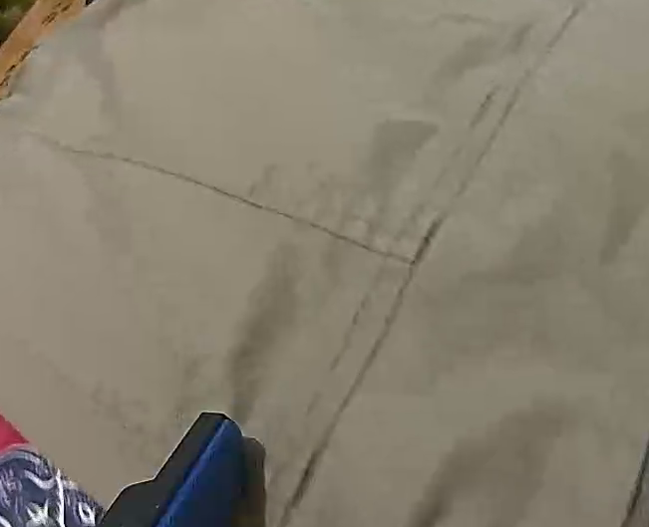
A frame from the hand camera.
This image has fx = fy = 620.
- proximity winner point (521, 276) vs point (176, 522): point (176, 522)
- foreground pick, point (640, 245) vs point (497, 516): point (497, 516)
- greater camera distance (point (422, 524), point (646, 267)): point (646, 267)
- depth to point (530, 412): 11.5 centimetres
- distance from point (646, 267) to point (497, 516): 6.9 centimetres
